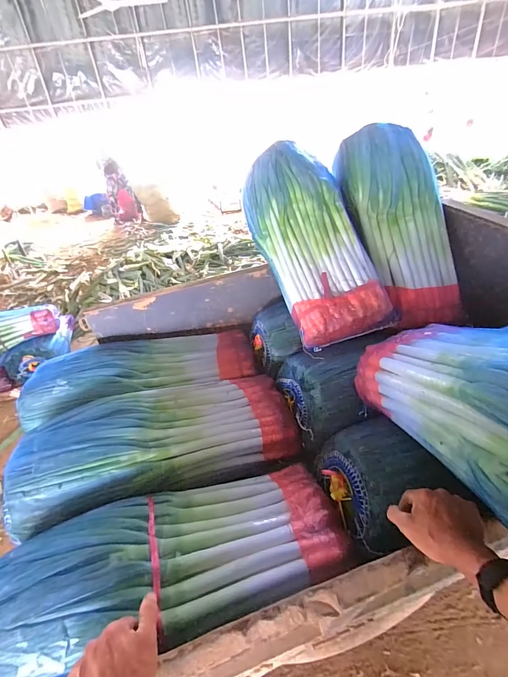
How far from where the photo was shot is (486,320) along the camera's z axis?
1080 mm

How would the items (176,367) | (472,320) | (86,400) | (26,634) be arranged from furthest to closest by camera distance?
(472,320)
(176,367)
(86,400)
(26,634)

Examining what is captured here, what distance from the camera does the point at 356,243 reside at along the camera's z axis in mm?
921

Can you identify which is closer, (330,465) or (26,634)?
(26,634)

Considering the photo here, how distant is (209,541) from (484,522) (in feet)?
1.486

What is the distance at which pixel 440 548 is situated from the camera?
1.454 feet

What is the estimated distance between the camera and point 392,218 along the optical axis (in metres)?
1.006

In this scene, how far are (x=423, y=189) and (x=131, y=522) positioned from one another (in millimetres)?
1147

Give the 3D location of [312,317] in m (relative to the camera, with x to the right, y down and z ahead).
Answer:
(0.150, -0.055, 0.880)

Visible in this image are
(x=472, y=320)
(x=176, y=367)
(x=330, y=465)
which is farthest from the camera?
(x=472, y=320)

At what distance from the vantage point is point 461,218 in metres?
1.044

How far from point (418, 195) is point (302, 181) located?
0.349 meters

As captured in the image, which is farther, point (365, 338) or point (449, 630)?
point (449, 630)

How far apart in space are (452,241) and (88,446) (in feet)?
3.916

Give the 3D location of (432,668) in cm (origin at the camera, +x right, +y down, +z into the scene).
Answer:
(55.7, 102.7, 106.2)

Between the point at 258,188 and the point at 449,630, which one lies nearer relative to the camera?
the point at 258,188

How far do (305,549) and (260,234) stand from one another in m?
0.798

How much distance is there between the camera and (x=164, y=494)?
2.378 feet

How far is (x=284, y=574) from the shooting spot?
2.008 feet

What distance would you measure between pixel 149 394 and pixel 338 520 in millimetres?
544

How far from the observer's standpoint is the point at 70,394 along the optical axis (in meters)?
0.938

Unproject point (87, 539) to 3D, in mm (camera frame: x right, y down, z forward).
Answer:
(-303, 366, 622)

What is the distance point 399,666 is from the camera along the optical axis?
1.061 metres
